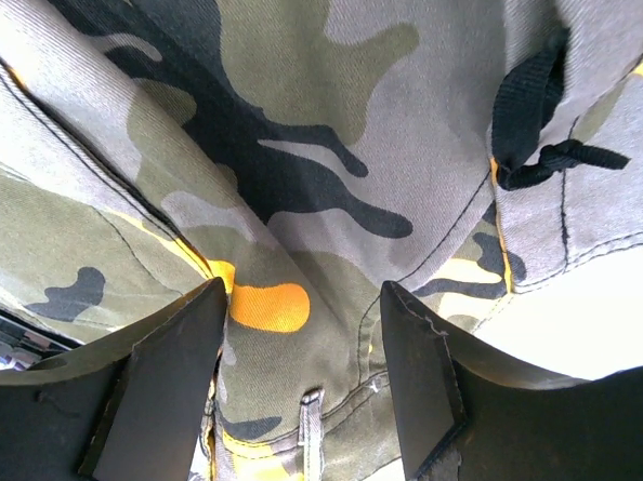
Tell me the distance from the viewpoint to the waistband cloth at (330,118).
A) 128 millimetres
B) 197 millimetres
A
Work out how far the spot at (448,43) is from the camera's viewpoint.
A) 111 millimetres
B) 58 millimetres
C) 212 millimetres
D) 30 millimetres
A
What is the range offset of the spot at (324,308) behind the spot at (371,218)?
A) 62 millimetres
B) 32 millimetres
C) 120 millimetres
B
